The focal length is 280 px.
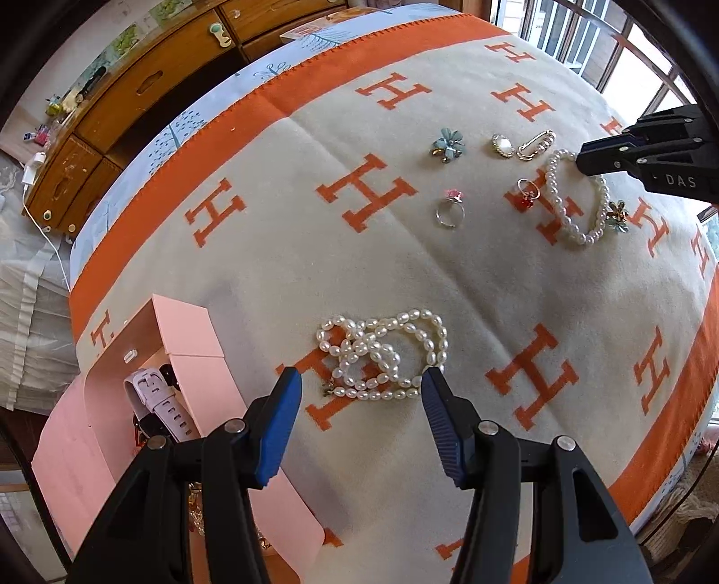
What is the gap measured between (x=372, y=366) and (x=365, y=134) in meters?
0.155

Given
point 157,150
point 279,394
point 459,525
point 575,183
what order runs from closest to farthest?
point 279,394
point 459,525
point 575,183
point 157,150

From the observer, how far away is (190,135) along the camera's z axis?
0.685ft

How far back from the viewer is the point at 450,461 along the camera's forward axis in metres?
0.072

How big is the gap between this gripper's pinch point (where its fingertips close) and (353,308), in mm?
37

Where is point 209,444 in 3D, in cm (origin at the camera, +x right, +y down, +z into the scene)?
(-4.2, 4.0, 6.3)

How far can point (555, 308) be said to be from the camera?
130mm

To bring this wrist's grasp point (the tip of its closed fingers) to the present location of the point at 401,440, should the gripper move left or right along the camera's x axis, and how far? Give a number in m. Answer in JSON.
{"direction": "right", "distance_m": 0.023}

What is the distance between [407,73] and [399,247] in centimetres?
17.6

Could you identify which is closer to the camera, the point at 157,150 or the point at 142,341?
the point at 142,341

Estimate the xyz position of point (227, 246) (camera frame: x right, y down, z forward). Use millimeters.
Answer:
(-89, -39, 170)

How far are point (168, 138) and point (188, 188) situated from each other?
12.1 cm

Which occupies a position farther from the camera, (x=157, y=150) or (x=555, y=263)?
(x=157, y=150)

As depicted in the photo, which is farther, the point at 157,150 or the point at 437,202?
the point at 157,150

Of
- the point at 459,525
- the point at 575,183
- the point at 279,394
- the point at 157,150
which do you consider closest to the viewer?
the point at 279,394

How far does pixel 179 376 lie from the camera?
0.109 meters

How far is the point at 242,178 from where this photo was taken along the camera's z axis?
179 mm

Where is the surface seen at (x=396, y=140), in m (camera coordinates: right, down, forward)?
(0.026, -0.112, 0.164)

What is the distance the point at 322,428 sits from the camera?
0.461 feet

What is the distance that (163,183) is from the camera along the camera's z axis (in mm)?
199

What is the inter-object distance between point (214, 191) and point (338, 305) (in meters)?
0.139

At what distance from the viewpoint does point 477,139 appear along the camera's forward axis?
0.511 ft

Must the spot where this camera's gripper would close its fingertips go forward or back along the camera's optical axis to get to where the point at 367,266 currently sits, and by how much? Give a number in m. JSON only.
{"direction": "forward", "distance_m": 0.021}

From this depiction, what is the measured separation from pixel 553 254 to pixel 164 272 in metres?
0.274

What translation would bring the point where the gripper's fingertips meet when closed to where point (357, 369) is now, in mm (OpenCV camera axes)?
(0, 0, 13)

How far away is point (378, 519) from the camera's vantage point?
0.126m

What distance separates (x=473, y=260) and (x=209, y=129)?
0.858ft
